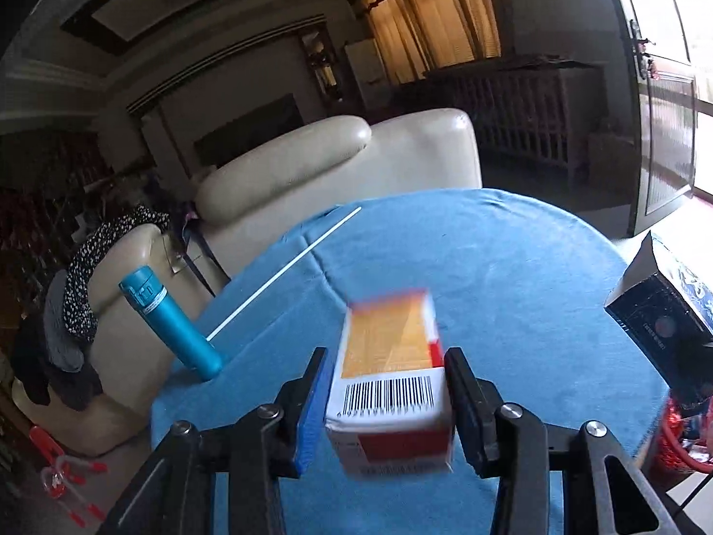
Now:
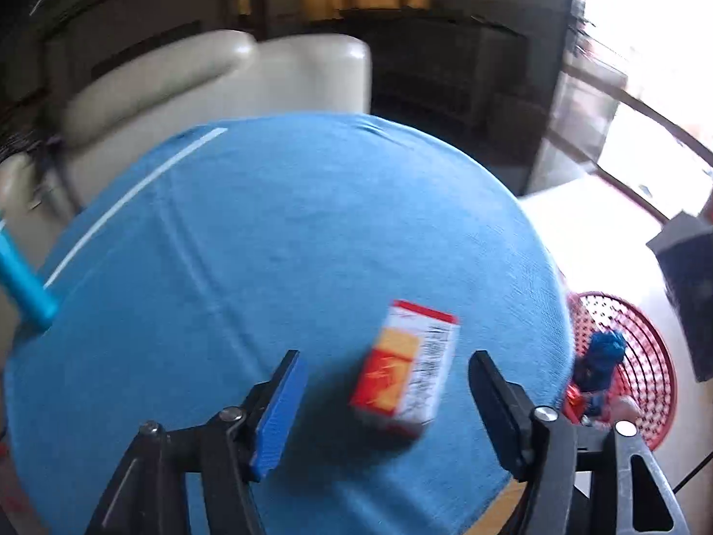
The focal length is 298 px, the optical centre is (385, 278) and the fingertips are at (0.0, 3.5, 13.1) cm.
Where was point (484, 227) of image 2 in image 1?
[603, 286]
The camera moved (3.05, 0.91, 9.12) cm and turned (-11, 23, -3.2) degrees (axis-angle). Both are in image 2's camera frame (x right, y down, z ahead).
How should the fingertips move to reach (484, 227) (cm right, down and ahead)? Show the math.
Match in image 1: (603, 286)
Lens distortion: too large to triangulate
Depth by eye ~ 33.8 cm
Right of the camera ~ 11.9 cm
Down from the camera ~ -6.1 cm
Offset = (right, down, depth) - fingertips = (11.9, -6.1, 33.8) - (0.0, 3.5, 13.1) = (11.9, -9.6, 20.7) cm
Is that point where the fingertips would close? no
